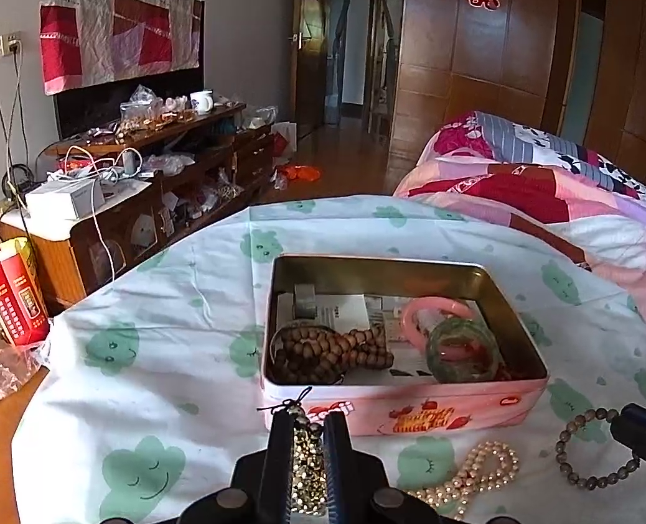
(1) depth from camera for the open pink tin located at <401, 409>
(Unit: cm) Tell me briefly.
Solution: It's roughly 21.7 centimeters from the lens.
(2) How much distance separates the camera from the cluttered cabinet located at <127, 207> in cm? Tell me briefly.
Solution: Roughly 110.3 centimeters.
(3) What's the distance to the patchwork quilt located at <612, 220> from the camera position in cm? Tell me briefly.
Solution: 66.9 centimeters from the camera.
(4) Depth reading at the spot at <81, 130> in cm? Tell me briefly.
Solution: I'd estimate 117.8 centimeters.
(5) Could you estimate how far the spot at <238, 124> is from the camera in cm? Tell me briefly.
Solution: Roughly 177.2 centimeters.
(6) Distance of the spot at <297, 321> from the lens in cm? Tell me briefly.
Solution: Estimated at 30.0 centimeters.
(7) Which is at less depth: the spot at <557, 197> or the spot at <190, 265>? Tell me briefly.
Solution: Closer: the spot at <190, 265>
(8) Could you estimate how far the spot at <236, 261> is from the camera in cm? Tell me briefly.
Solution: Roughly 38.7 centimeters from the viewpoint.
